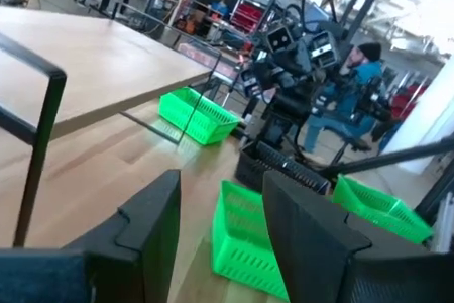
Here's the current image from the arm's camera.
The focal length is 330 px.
### Along the gripper's pointing direction, would the green basket at (243, 259) lie beyond a 360 mm advance? Return a boolean.
false

### Please report the left/right offset of the green basket at (243, 259) from the gripper.
36 mm right

